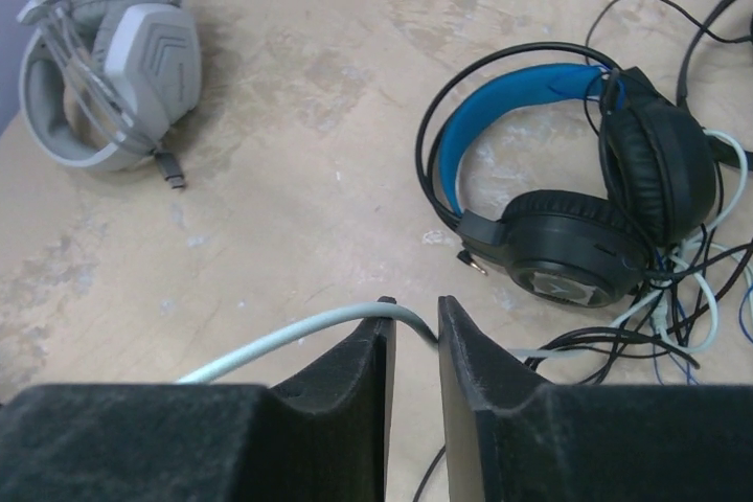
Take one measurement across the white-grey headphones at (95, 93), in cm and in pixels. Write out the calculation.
Physical size ≈ 19.1 cm
Edges: (20, 93), (200, 93)
Size in pixels = 200 − 20 = 180 px
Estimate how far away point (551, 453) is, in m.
0.04
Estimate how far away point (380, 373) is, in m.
0.10
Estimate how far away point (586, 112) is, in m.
0.37
